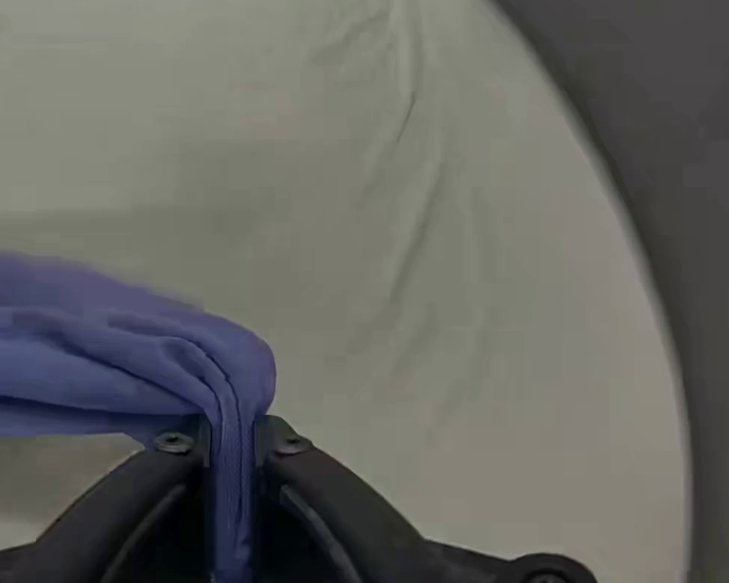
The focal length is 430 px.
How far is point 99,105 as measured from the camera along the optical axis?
15.66 inches

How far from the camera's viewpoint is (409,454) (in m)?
0.378

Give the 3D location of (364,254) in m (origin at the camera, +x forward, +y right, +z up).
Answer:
(0.443, 0.000, 0.038)

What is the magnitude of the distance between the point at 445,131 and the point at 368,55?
0.176 meters

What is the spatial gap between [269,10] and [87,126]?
1.257ft

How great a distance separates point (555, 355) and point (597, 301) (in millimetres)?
129

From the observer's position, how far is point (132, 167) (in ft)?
1.259

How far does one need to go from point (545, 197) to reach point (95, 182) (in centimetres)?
59.3

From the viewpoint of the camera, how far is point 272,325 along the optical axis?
37.6 centimetres

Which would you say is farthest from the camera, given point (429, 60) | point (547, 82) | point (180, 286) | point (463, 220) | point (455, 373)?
point (547, 82)

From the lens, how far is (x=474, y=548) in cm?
36.5

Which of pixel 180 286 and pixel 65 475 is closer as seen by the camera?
pixel 65 475

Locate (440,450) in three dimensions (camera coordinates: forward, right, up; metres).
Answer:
(0.390, 0.078, -0.148)

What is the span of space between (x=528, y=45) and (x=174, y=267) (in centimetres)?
88.7

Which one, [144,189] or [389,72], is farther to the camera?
[389,72]

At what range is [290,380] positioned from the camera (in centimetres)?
36.3

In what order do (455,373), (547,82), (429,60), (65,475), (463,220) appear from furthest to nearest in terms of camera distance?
1. (547,82)
2. (429,60)
3. (463,220)
4. (455,373)
5. (65,475)

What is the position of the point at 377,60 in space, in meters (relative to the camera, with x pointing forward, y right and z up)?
(0.604, 0.039, 0.352)

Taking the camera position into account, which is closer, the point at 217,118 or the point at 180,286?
the point at 180,286

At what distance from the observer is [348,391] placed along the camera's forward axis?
379mm

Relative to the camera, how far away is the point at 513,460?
41.4cm

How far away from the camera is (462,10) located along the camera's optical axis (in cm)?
81.2

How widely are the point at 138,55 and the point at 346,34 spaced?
33.9cm
